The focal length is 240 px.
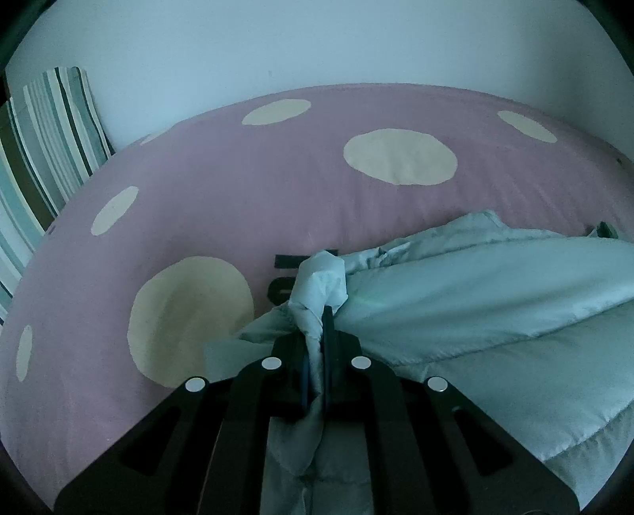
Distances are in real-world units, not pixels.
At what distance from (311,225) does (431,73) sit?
417 mm

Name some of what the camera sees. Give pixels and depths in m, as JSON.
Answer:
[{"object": "jacket", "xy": [495, 300], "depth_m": 0.100}]

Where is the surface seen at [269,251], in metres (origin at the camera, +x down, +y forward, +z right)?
(-0.004, 0.145, -0.028)

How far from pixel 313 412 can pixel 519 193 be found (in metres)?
0.207

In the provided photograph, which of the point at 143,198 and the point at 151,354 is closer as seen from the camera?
the point at 151,354

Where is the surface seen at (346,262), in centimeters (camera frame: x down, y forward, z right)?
(0.2, 12.9, 1.6)

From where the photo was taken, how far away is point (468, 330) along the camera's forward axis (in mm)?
96

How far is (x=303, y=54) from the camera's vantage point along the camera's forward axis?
335mm

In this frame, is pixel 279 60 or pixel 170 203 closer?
pixel 170 203

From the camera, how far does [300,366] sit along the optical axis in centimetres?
7.9

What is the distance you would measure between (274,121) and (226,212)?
0.182 m

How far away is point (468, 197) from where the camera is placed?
14.6 centimetres

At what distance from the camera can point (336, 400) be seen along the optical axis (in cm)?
6.4

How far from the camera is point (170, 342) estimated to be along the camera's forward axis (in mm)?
117

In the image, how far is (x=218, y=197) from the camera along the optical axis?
193mm

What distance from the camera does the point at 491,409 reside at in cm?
7.2

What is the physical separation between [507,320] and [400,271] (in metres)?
0.065

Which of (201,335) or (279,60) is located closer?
(201,335)
